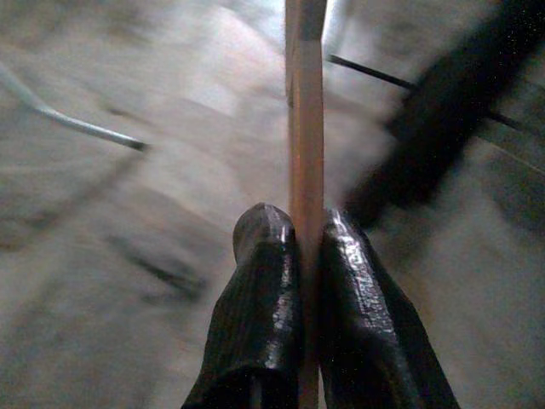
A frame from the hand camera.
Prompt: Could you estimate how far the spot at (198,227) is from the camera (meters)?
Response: 0.781

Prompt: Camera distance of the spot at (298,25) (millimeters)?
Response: 84

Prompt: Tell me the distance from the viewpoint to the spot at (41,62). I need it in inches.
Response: 37.1

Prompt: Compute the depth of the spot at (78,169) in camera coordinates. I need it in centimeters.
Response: 82.7

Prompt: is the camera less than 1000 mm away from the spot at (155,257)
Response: Yes

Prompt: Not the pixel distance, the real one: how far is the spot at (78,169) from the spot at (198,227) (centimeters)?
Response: 33.0

